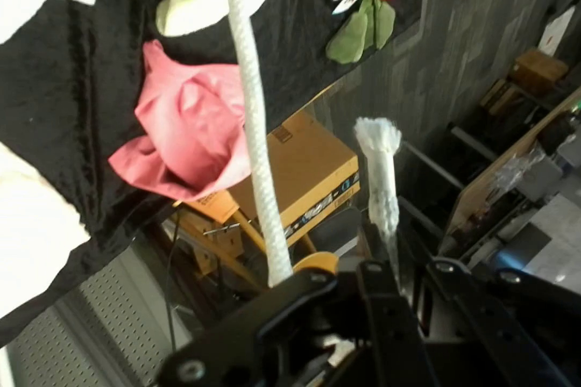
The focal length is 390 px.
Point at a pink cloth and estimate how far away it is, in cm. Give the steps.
Location: (190, 108)
Endpoints: (169, 196), (210, 64)
Apparent size = √((210 - 169)² + (196 - 64)²) = 138 px
Real size ≈ 17.1 cm
Depth = focal length · real size / apparent size = 390 · 17.1 / 138 = 48.3 cm
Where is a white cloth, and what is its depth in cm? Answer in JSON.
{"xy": [27, 231], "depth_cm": 43.8}
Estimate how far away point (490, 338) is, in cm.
8.7
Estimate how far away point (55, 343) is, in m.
0.98
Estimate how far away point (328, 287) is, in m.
0.12
